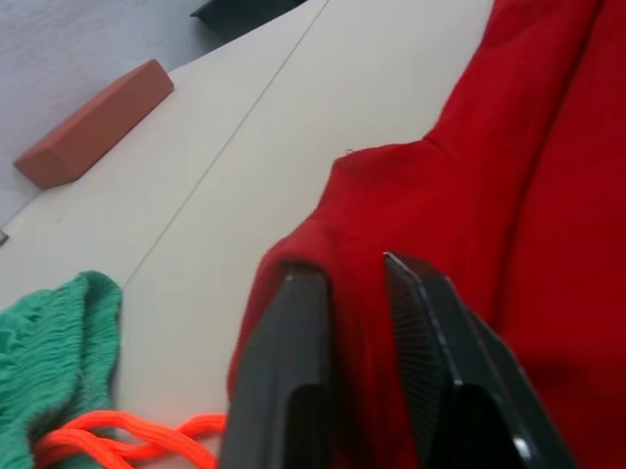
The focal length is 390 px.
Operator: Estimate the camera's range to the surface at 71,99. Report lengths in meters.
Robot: 0.600 m
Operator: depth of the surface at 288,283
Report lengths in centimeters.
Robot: 7.4 cm
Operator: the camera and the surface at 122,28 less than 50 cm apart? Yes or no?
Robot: no
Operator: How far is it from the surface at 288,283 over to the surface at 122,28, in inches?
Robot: 30.9 in
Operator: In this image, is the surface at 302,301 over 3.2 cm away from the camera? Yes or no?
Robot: yes
